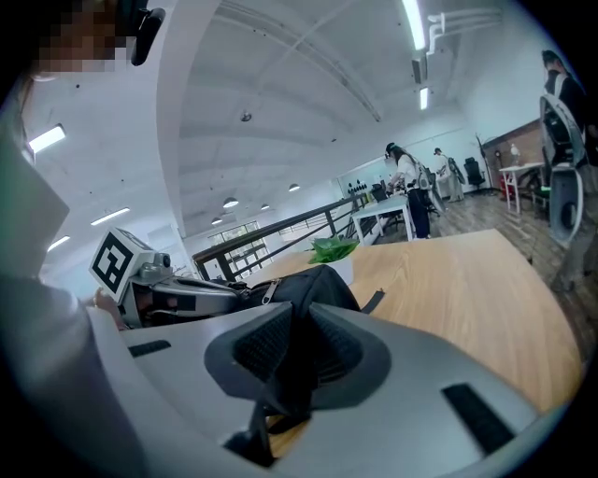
1. Is the camera more than 2 ft away from pixel (243, 118)?
(A) Yes (B) No
(A) Yes
2. Is the camera more than 6 ft away from pixel (289, 129)?
(A) No (B) Yes
(B) Yes
3. Is the camera more than 20 ft away from pixel (291, 112)?
(A) No (B) Yes
(A) No
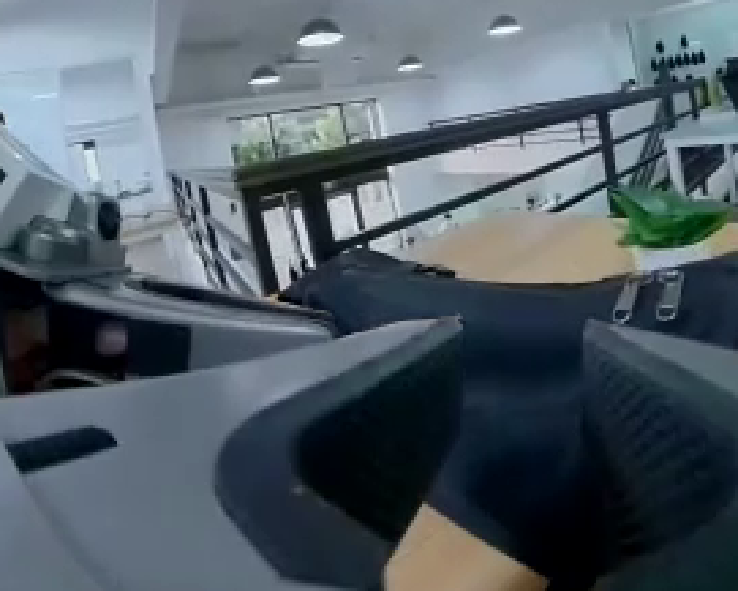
4. Is the camera more than 2 ft away from pixel (325, 221)?
(A) No (B) Yes
(B) Yes
5. Is the camera more than 1 ft away from pixel (595, 303)?
(A) Yes (B) No
(B) No
6. Is the camera more than 9 ft away from pixel (401, 36)?
(A) Yes (B) No
(A) Yes
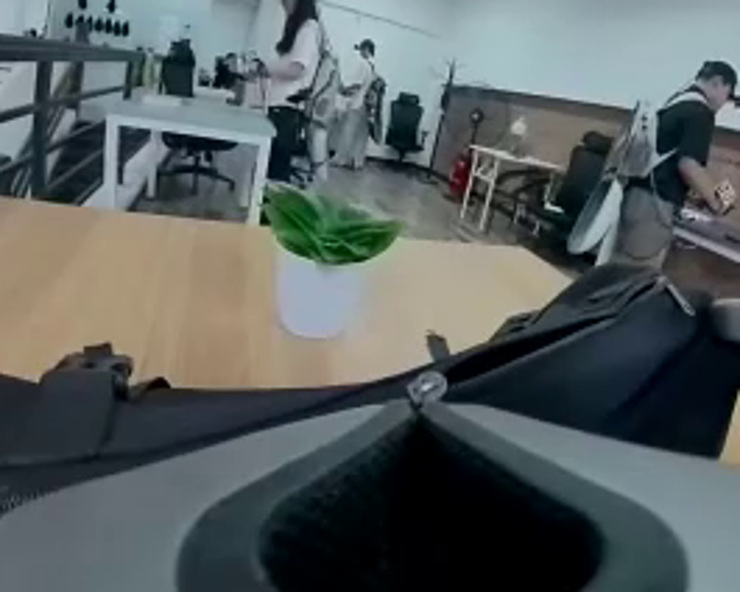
7. Is the camera more than 3 ft away from pixel (372, 227)?
(A) Yes (B) No
(B) No
8. Is the camera more than 20 ft away from pixel (182, 171)?
(A) No (B) Yes
(A) No
9. Is the camera more than 3 ft away from pixel (40, 300)?
(A) No (B) Yes
(A) No
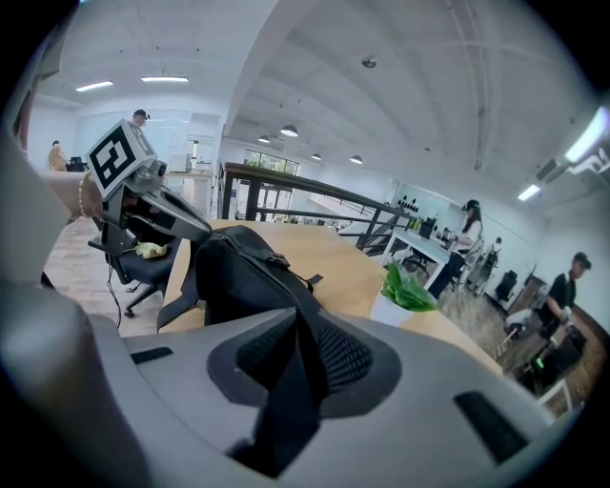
10. Is the camera more than 4 ft away from pixel (319, 187)?
(A) No (B) Yes
(A) No
11. Is the camera more than 8 ft away from pixel (384, 131)?
(A) No (B) Yes
(B) Yes
12. Is the camera more than 7 ft away from pixel (227, 128)?
(A) Yes (B) No
(A) Yes
